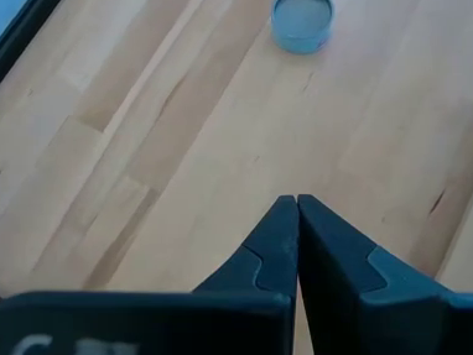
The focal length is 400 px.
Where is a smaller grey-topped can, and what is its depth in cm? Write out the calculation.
Pixel: (302, 10)
Endpoints: (271, 19), (332, 19)
Apparent size = 332 − 271 = 61 px
True size ≈ 6.2 cm
Depth = focal length × true size / apparent size = 400 × 6.2 / 61 = 40.7 cm
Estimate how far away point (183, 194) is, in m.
0.41
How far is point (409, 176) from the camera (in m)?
0.39
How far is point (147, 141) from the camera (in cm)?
42.4
